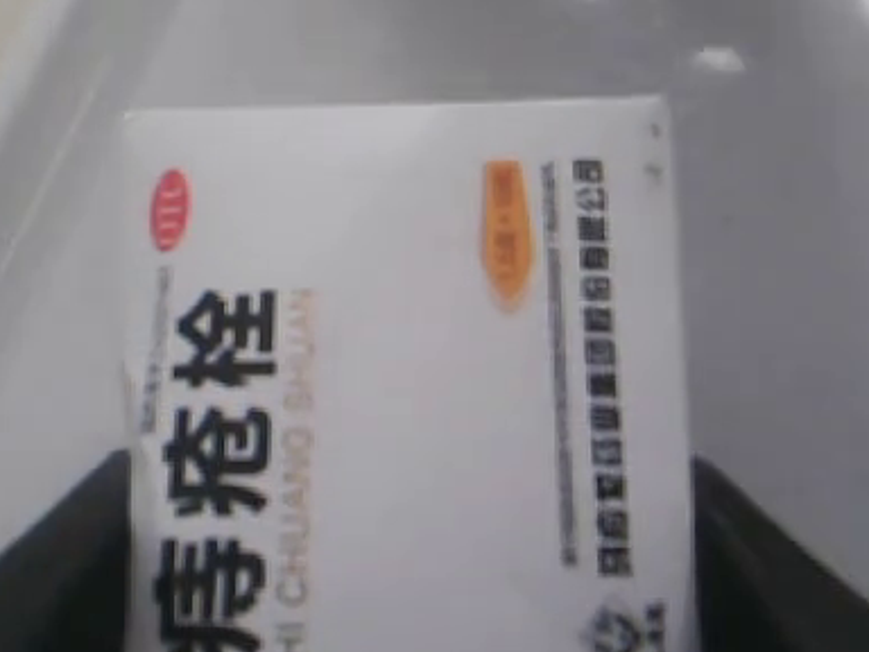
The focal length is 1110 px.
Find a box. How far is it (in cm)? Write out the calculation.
Pixel: (410, 614)
Edges: (136, 475), (686, 464)
Apparent size = √((686 - 136)² + (475 - 464)²) = 550 px
Physical size ≈ 4.7 cm
Depth = focal length × physical size / apparent size = 1110 × 4.7 / 550 = 9.5 cm
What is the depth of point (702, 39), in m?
0.189
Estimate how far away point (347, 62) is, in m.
0.192
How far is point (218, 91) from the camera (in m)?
0.191
